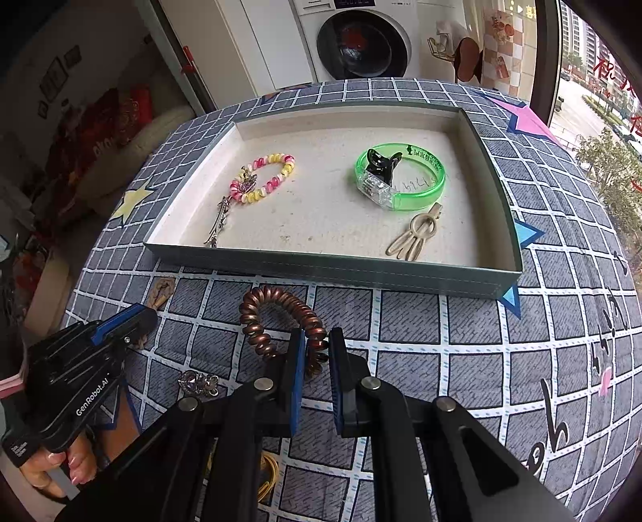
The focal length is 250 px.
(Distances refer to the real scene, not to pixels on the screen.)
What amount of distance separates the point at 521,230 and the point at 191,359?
0.274m

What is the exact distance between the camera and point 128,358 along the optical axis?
171mm

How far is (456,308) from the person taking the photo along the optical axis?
0.437 ft

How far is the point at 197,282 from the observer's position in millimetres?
191

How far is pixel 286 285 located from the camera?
0.169m

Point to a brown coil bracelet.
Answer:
(277, 313)

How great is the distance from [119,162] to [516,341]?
4.703 ft

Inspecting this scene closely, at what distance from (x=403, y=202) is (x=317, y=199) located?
0.230ft

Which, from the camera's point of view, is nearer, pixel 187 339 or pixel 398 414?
pixel 398 414

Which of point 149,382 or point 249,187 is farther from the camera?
point 249,187

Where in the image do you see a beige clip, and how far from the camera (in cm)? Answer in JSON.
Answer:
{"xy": [415, 237], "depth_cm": 15.6}

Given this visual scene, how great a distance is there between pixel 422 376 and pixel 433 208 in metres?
0.114

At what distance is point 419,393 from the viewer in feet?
0.380

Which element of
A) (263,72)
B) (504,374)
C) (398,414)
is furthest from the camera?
(263,72)

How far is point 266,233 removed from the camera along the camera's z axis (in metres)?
0.194

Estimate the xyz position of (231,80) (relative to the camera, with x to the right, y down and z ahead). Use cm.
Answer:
(-38.1, -89.5, 83.3)

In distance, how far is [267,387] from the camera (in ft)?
0.240

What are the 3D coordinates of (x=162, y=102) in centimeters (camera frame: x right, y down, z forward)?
(-92.6, -104.8, 101.9)

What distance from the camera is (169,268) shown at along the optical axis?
210 millimetres

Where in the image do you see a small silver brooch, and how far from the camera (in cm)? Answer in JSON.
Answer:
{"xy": [199, 384], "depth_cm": 14.4}
